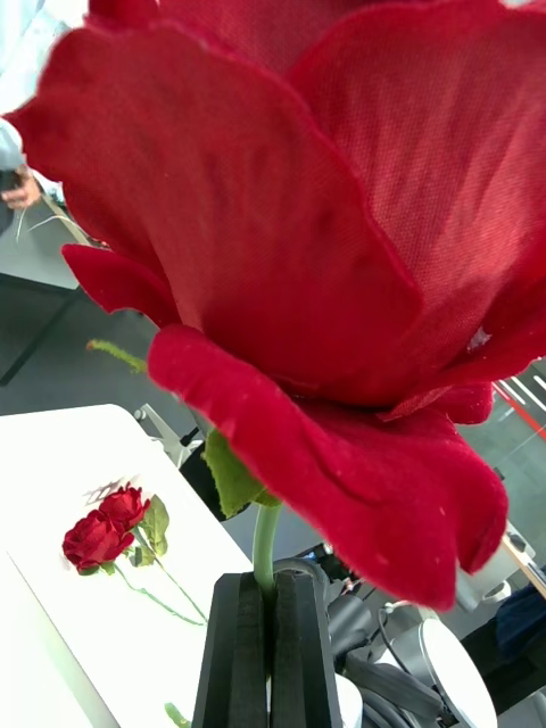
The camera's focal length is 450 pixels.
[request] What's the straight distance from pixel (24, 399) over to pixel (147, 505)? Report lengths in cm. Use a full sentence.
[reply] Pixel (147, 505) lies at a distance from pixel (24, 399) of about 153.0cm.
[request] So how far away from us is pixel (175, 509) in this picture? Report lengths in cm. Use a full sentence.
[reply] Pixel (175, 509) has a depth from the camera of 77.3cm.
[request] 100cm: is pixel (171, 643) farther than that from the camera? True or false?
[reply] false
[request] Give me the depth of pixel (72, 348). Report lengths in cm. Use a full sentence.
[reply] The camera depth at pixel (72, 348) is 259.3cm.
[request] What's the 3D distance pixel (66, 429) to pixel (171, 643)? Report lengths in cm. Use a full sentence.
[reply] The Euclidean distance from pixel (66, 429) to pixel (171, 643) measures 41.5cm.
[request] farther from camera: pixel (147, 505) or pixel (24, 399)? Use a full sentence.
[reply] Of the two, pixel (147, 505) and pixel (24, 399), the farther is pixel (24, 399).
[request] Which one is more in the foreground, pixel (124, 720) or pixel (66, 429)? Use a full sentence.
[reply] Between pixel (124, 720) and pixel (66, 429), the one that comes first in depth is pixel (124, 720).
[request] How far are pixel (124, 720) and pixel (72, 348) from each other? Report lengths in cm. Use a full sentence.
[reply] As the crow flies, pixel (124, 720) to pixel (72, 348) is 236.3cm.
